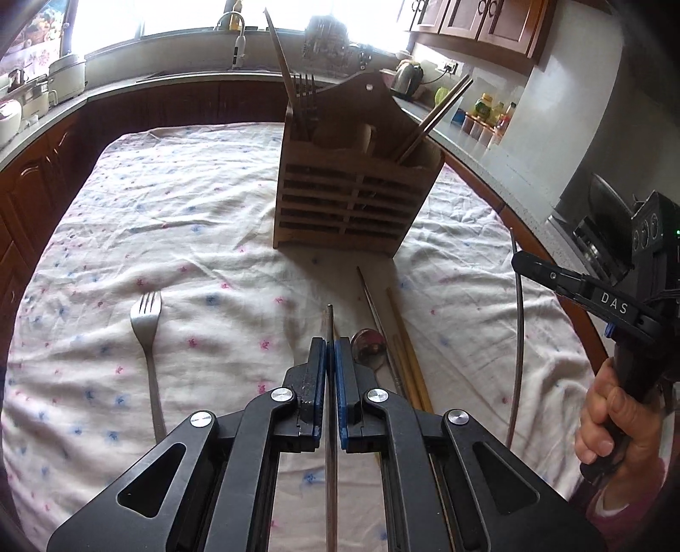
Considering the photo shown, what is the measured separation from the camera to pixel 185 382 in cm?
16.1

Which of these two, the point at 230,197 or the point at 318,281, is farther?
the point at 230,197

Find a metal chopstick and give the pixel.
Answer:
(330, 322)

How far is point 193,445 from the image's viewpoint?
0.161 feet

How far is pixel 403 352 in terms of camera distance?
221 mm

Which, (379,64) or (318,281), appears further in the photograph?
(379,64)

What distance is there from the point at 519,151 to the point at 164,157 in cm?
107.3

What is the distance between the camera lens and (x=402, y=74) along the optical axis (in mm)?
1037

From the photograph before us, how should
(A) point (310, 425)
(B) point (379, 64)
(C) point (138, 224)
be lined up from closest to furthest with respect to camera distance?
(A) point (310, 425) < (C) point (138, 224) < (B) point (379, 64)

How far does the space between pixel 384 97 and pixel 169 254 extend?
10.56 inches

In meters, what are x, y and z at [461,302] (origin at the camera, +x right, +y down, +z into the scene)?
(0.159, 0.028, 0.281)

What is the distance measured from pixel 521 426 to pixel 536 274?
16.6 cm

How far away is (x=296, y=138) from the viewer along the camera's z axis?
0.196 m

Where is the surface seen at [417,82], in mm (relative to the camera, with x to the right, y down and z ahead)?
(473, -1023, 1021)

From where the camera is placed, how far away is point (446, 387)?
0.206m

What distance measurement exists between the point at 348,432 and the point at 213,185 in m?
0.346

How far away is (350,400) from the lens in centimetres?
7.1

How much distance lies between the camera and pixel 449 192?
48.2 cm
